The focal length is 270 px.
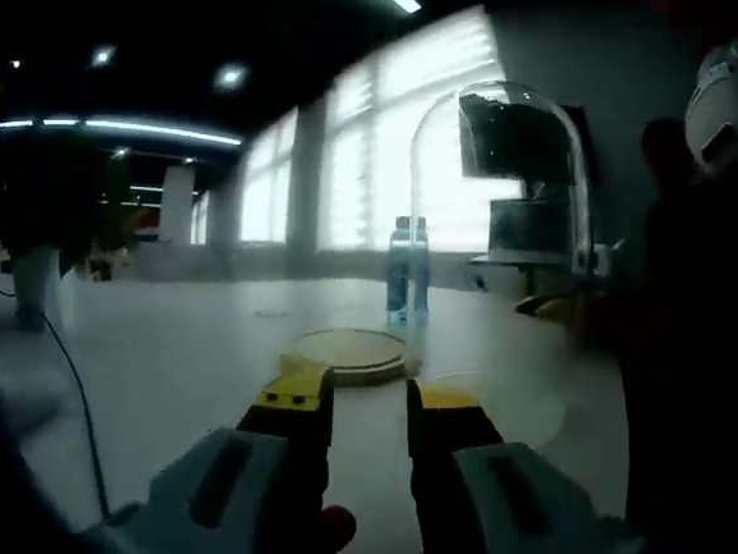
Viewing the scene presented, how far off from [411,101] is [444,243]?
1.10 m

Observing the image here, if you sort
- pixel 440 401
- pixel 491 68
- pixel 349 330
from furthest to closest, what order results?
pixel 491 68
pixel 349 330
pixel 440 401

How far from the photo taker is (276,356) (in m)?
0.33

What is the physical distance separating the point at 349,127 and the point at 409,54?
2.872ft

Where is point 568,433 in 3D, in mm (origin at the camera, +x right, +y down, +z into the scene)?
(148, 122, 137)

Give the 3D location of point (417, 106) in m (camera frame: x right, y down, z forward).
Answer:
(0.340, -1.208, 1.634)

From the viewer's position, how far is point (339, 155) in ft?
7.48

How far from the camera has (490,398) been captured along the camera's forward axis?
0.711 feet

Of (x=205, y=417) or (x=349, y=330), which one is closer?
(x=205, y=417)

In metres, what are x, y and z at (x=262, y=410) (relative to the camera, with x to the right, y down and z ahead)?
(-0.035, 0.045, 0.078)

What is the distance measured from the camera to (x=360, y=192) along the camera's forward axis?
2071 millimetres

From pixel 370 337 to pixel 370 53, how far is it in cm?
281.1

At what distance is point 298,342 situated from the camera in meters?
0.35

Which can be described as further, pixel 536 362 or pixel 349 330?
pixel 349 330

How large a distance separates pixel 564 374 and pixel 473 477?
280 mm

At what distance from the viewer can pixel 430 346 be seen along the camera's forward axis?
1.272ft

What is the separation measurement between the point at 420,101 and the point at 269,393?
6.676ft

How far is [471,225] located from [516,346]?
120.9 cm

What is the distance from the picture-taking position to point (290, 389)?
92mm

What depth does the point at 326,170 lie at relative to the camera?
95.56 inches

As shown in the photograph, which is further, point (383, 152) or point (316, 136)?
point (316, 136)

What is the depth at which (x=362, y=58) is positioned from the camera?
6.848ft

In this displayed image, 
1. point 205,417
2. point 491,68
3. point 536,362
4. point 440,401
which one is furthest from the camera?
point 491,68
